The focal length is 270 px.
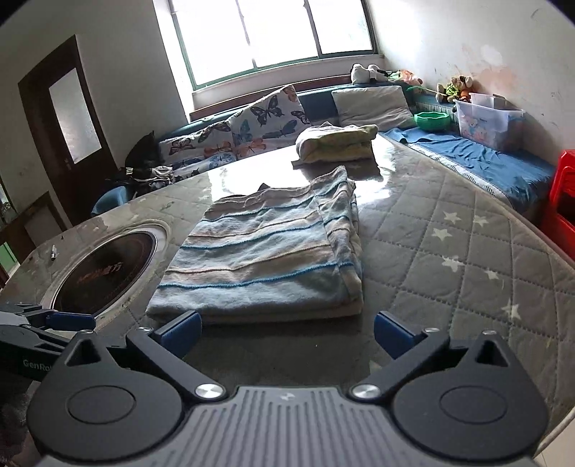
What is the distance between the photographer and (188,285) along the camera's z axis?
24.7cm

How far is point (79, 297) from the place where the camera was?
0.322m

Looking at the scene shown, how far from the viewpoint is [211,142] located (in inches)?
70.12

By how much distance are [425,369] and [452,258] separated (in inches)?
7.46

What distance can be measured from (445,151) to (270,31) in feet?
7.272

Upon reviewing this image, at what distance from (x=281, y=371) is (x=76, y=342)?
0.138 metres

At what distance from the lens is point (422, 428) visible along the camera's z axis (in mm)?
40

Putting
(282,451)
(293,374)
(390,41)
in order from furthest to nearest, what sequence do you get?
1. (390,41)
2. (293,374)
3. (282,451)

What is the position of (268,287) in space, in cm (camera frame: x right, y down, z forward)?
(-1.4, 3.1, 21.3)

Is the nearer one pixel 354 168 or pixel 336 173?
pixel 336 173

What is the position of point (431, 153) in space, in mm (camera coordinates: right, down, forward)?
(761, -502, 1194)

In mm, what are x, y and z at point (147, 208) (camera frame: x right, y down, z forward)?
(-317, -93, 544)

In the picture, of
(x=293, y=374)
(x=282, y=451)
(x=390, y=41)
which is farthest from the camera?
(x=390, y=41)

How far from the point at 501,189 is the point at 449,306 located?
102.5cm

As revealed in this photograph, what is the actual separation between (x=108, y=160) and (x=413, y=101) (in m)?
2.701

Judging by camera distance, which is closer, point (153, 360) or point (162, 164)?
point (153, 360)

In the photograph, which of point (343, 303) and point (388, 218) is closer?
point (343, 303)

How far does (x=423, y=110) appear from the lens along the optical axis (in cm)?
172.0

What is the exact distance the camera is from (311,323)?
0.661ft

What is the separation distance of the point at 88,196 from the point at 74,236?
7.369 ft

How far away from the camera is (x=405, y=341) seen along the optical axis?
0.088m

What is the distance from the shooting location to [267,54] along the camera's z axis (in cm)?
224.1

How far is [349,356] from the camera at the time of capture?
169 millimetres
